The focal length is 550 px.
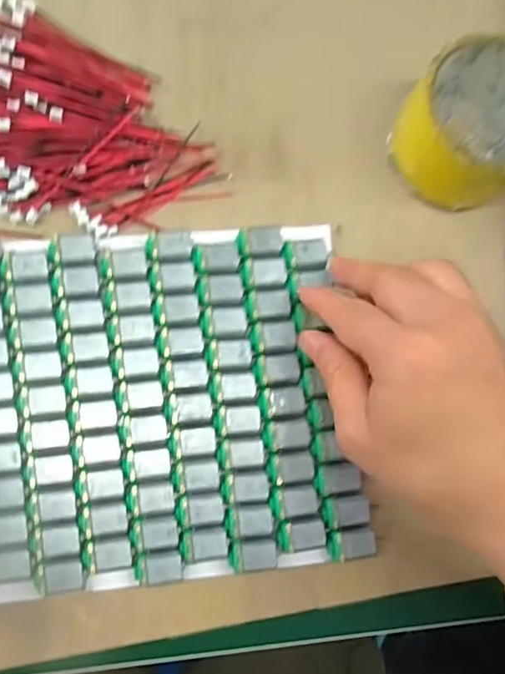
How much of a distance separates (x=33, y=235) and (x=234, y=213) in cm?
12.3

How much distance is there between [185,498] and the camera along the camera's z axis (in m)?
0.300

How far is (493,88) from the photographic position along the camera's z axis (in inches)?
15.51

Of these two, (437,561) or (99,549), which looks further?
(437,561)

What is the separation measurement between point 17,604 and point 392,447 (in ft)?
0.722

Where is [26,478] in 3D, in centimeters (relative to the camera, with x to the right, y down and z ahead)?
(-12.5, 7.8, 28.7)

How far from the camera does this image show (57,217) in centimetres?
33.5

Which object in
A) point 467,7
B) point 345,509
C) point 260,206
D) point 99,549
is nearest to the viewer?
point 99,549

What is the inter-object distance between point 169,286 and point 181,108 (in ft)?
0.399

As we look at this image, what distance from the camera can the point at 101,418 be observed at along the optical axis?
11.92 inches

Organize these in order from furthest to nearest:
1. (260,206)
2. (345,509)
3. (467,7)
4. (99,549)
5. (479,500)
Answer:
(467,7), (260,206), (345,509), (99,549), (479,500)

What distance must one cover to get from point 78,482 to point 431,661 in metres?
1.069

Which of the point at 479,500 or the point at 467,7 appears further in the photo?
the point at 467,7

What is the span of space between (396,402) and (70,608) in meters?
0.212

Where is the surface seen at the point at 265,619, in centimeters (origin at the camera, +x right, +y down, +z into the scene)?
(0.8, 16.7, 30.6)

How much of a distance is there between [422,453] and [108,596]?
191 millimetres

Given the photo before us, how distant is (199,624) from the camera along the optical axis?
0.299 meters

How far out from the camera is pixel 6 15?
1.152 feet

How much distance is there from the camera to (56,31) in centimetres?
36.1

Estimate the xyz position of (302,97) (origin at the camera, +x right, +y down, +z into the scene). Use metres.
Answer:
(0.031, -0.152, 0.385)

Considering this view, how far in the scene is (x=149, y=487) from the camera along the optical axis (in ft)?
0.975

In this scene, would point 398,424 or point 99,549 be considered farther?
point 99,549

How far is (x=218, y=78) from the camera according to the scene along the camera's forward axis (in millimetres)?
381
